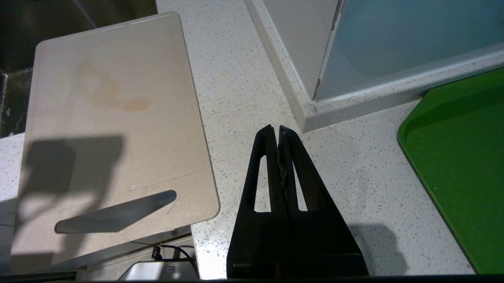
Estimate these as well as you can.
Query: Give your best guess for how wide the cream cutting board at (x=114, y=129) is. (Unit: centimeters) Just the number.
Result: 27.4
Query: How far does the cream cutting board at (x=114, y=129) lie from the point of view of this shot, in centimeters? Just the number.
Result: 39.1
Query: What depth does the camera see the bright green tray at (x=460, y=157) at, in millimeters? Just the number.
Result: 343
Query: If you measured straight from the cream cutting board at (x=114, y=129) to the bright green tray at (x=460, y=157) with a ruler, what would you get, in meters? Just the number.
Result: 0.501
